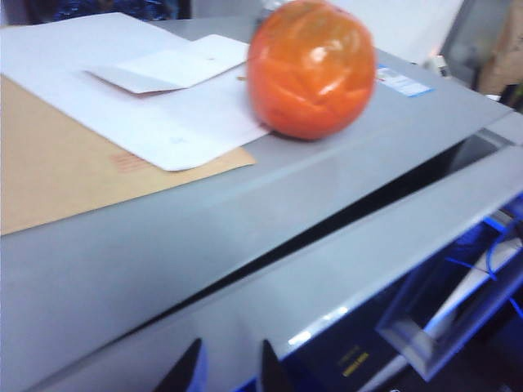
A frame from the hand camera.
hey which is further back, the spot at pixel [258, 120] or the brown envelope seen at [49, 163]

The spot at pixel [258, 120]

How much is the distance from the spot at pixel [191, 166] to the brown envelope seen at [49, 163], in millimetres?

63 mm

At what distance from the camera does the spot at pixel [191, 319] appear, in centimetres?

11.9 cm

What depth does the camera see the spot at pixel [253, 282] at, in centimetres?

13.4 cm

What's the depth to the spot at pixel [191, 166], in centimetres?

18.7 cm

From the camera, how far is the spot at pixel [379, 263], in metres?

0.152 m

